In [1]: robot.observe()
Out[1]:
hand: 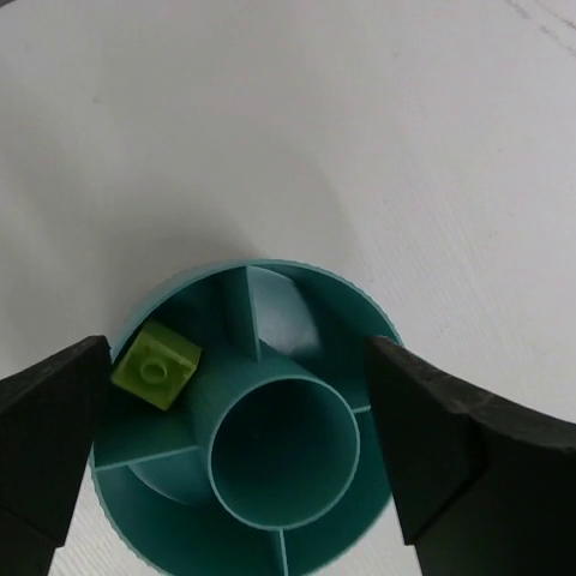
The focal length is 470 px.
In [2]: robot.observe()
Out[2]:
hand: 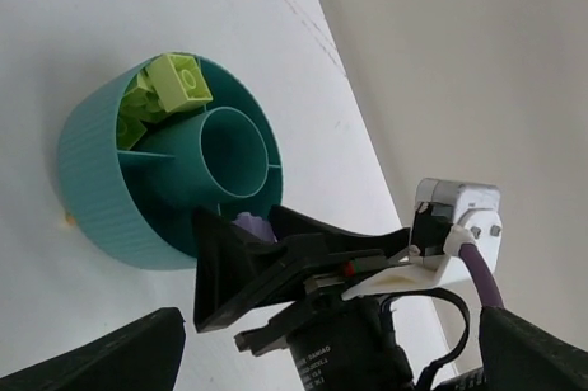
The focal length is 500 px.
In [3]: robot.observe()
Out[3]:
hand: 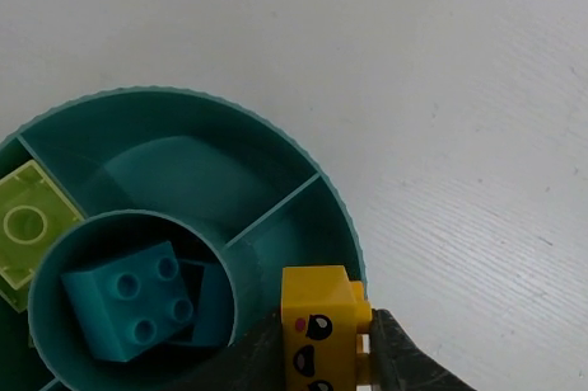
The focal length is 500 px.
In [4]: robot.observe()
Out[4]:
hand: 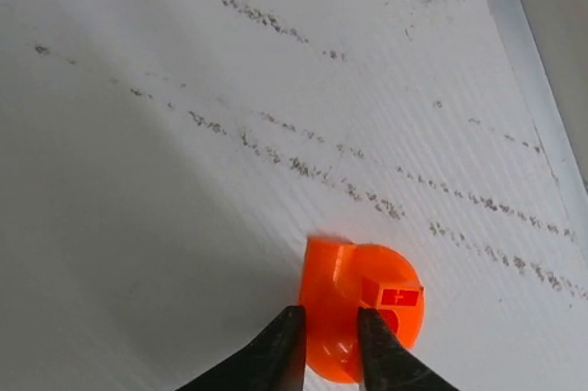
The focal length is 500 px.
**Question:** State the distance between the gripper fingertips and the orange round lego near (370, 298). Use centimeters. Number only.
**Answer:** 1.4

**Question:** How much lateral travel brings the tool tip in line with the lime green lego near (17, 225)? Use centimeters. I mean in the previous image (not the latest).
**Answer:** left: 10.5

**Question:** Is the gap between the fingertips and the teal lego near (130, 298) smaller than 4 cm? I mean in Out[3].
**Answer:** no

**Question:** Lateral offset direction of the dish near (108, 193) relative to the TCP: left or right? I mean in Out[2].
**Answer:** left

